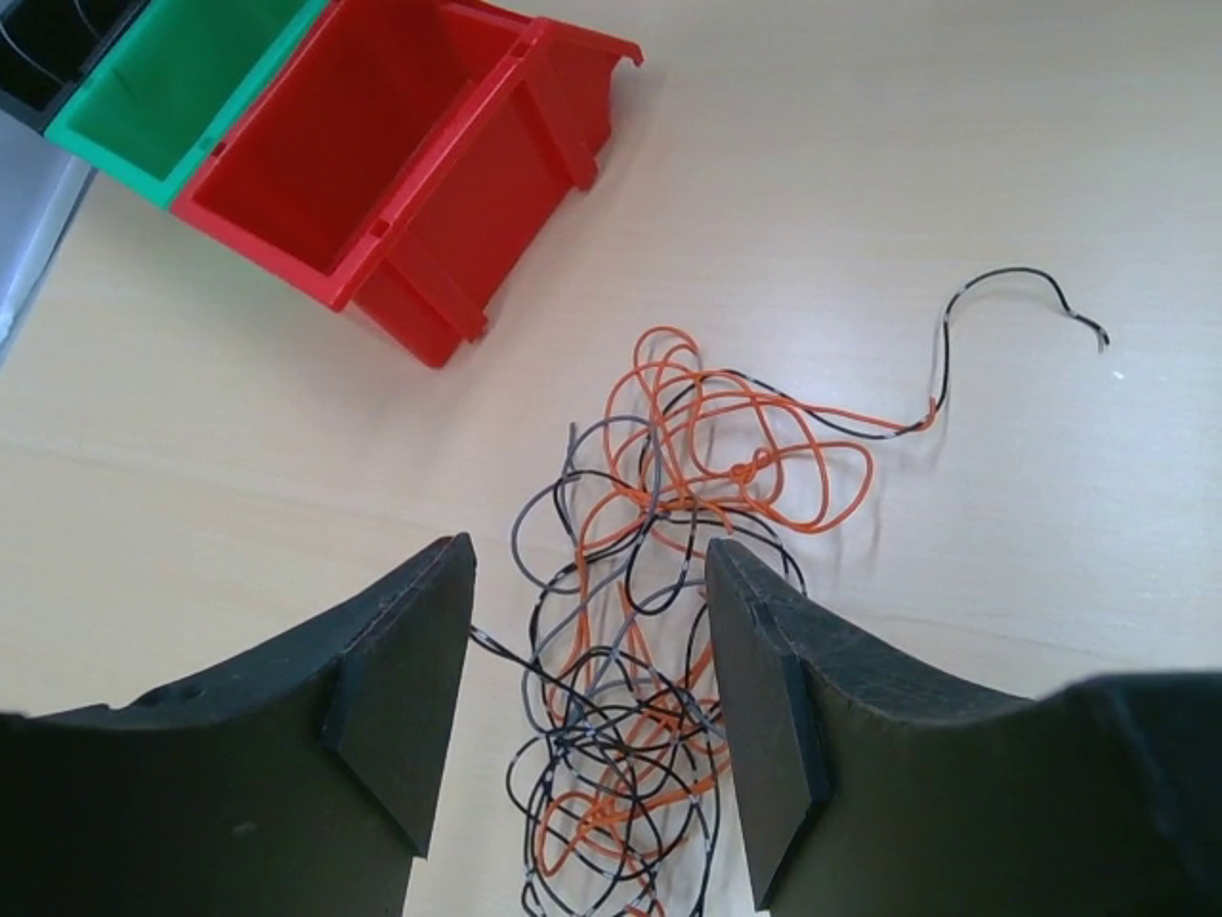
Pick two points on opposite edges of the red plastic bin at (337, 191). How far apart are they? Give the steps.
True size ≈ 12.7 cm
Edges: (290, 61), (549, 216)
Size in pixels = √((549 - 290)² + (216 - 61)²) = 302 px
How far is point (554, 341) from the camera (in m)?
0.335
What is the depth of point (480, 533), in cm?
31.4
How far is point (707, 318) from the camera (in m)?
0.315
